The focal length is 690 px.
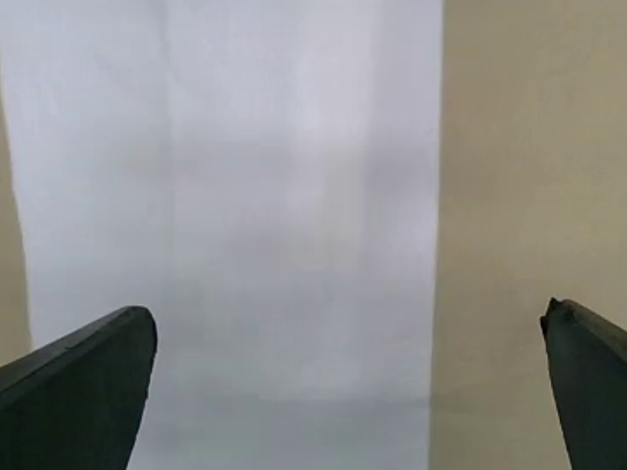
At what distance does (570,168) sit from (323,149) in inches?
2.89

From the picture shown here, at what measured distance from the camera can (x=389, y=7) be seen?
0.631ft

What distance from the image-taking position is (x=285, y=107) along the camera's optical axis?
20.4 centimetres

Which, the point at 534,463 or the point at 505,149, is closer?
the point at 505,149

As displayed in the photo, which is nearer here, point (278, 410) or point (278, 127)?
point (278, 127)

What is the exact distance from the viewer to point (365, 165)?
0.670 ft

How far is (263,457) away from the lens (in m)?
0.239

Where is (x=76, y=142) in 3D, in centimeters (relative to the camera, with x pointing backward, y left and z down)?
(-21.6, 7.2, -2.8)

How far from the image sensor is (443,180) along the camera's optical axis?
0.202 m

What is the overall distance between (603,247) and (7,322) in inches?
7.68

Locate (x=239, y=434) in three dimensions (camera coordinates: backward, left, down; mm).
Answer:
(-237, 25, 68)

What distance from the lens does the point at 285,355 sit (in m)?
0.227

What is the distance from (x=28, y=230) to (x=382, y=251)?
114 mm

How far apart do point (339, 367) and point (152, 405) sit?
0.066m

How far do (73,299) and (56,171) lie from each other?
0.043 metres

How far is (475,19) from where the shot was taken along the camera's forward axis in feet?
0.621

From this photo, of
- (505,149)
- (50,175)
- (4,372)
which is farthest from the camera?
(50,175)

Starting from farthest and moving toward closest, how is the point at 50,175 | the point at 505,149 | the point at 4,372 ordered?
the point at 50,175 → the point at 505,149 → the point at 4,372

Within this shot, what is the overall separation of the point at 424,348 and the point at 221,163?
0.284ft

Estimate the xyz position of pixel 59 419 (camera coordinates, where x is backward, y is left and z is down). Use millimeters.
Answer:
(-108, 39, 28)

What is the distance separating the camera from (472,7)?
0.189 metres

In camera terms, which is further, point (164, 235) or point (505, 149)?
point (164, 235)

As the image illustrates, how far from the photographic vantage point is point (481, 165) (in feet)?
0.653
